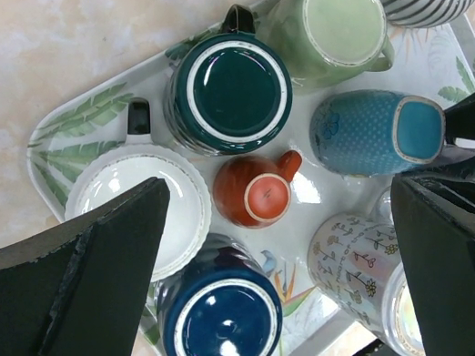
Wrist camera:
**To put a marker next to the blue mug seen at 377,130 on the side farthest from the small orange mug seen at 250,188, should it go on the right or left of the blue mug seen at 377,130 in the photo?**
right

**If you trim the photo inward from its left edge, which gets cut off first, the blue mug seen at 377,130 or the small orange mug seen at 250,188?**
the small orange mug

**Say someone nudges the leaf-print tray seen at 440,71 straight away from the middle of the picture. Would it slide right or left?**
right

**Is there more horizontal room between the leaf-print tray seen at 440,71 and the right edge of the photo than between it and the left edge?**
no

